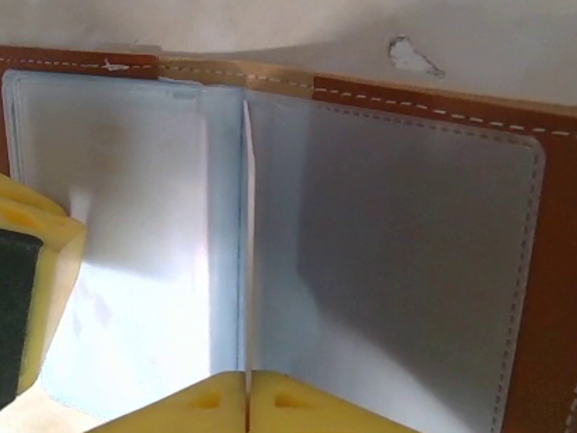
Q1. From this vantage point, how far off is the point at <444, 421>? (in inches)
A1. 5.1 inches.

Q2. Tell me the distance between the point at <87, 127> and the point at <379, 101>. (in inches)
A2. 2.8 inches.

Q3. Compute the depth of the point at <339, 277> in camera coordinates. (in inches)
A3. 4.9 inches.

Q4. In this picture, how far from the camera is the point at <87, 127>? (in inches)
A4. 5.2 inches.

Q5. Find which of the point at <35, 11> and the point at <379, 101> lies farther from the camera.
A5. The point at <35, 11>.

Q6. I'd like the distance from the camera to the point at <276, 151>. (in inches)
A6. 4.8 inches.

